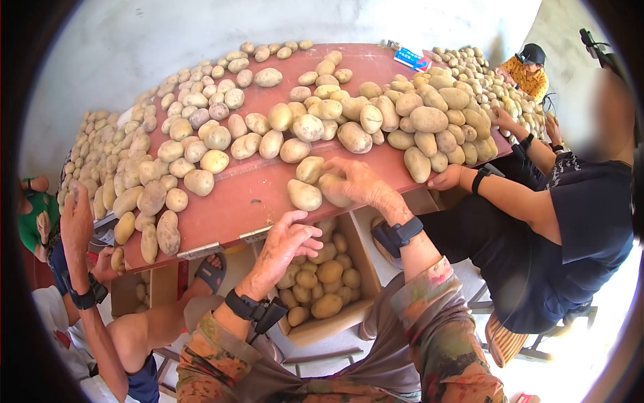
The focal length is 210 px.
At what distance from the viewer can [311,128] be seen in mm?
398

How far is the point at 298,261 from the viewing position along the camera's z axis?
568mm

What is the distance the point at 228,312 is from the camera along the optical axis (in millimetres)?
240

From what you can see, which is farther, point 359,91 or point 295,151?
point 359,91

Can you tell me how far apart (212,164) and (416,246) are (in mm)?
419

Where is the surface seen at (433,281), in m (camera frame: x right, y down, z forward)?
(0.147, 0.123, 0.257)

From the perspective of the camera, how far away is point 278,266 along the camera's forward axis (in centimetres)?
28.2

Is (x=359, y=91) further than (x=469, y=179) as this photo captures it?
Yes

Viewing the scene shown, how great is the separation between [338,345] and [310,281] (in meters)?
0.325

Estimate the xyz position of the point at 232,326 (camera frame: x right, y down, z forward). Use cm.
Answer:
(-14.8, 19.1, 23.4)

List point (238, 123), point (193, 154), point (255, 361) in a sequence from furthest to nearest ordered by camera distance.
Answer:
1. point (238, 123)
2. point (193, 154)
3. point (255, 361)

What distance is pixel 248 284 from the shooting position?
10.27 inches

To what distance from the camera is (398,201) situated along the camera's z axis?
306 mm

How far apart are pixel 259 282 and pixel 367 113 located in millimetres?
382

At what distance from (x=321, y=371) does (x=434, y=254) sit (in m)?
0.641

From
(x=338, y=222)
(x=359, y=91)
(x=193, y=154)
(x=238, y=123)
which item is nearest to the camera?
(x=193, y=154)

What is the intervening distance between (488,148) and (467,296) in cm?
65.6

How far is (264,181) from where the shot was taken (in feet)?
1.379

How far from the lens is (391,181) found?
467 mm

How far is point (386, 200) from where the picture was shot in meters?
0.306

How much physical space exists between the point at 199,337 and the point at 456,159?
0.663 metres

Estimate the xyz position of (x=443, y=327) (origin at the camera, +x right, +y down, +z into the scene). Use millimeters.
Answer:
(155, 182, 215)

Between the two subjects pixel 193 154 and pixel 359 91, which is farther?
pixel 359 91
